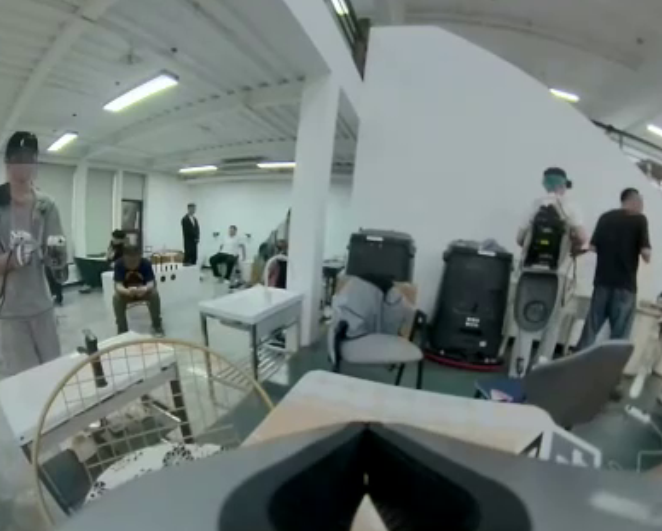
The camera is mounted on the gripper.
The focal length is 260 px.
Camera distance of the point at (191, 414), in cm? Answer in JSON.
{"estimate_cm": 147}

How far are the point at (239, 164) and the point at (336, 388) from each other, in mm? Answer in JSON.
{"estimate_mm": 5371}

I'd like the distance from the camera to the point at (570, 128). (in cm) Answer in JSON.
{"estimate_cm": 206}

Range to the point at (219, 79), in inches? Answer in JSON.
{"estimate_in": 96}

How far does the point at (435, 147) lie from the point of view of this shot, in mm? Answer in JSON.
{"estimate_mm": 2584}

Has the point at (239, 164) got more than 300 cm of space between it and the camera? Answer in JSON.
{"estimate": true}

